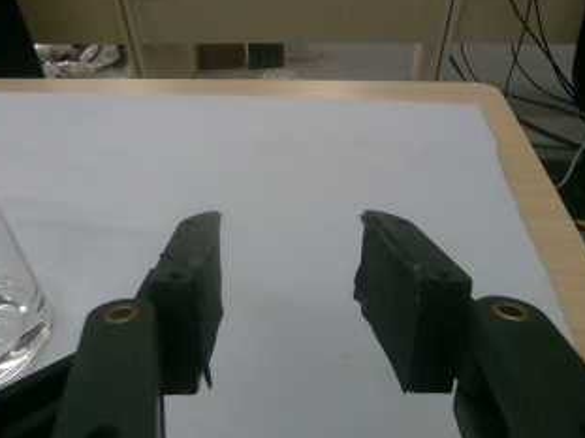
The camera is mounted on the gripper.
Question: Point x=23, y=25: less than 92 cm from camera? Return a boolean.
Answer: False

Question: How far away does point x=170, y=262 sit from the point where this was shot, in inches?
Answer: Around 3.0 in.

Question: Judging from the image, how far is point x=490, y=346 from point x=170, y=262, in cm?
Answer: I'd say 5.5 cm.

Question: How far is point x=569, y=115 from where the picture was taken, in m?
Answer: That's 1.738 m.

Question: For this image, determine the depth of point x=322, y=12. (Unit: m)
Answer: Depth: 1.479 m.

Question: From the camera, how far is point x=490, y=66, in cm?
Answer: I'd estimate 210.2 cm.

